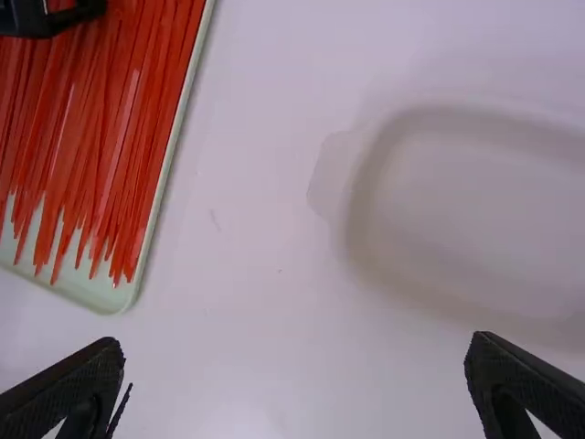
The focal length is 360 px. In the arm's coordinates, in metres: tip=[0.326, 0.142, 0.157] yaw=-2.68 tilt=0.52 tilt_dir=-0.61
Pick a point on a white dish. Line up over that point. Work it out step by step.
White dish: at (466, 210)
Where the gripper would land: (361, 266)
Error right in the picture ≈ 0.076 m
Error up in the picture ≈ 0.043 m
Picture right, in the arm's axes = (cos(yaw), sin(yaw)) = (cos(-2.68), sin(-2.68)) = (-0.895, -0.445)
Picture up, in the arm's axes = (-sin(yaw), cos(yaw)) = (0.445, -0.895)
Move = error right × picture right + error up × picture up = 0.076 × (-0.895, -0.445) + 0.043 × (0.445, -0.895) = (-0.049, -0.072) m
New position = tip + move = (0.326, 0.142) + (-0.049, -0.072) = (0.277, 0.070) m
Length of the move = √((-0.049)² + (-0.072)²) = 0.087 m
Lined up to begin with (within 0.02 m)? 0.087 ≥ 0.02, so no
